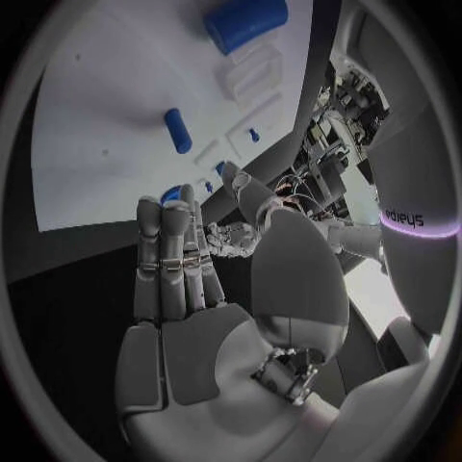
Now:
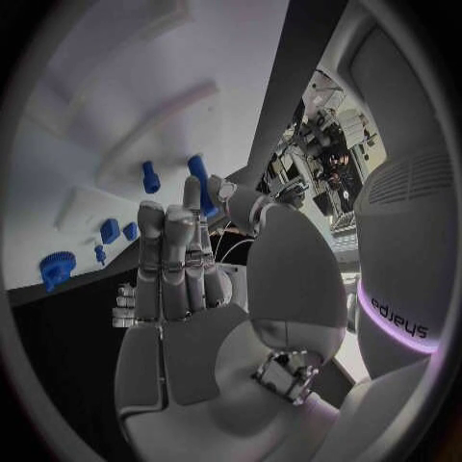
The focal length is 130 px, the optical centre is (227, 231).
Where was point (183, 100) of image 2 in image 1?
[269, 102]
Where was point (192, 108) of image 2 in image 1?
[272, 104]
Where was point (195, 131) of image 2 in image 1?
[271, 114]
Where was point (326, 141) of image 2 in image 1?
[364, 103]
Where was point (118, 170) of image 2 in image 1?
[239, 131]
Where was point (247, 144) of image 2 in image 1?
[293, 117]
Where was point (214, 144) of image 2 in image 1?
[277, 119]
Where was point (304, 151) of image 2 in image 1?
[343, 114]
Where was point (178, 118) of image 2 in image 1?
[267, 109]
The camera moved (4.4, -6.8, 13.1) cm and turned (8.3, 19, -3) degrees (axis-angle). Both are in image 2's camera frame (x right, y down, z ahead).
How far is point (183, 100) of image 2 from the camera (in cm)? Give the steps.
In image 1: (269, 102)
Lens distortion: too large to triangulate
Depth by eye ≈ 6.5 cm
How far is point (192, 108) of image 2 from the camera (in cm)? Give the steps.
In image 1: (272, 104)
Lens distortion: too large to triangulate
Depth by eye ≈ 7.3 cm
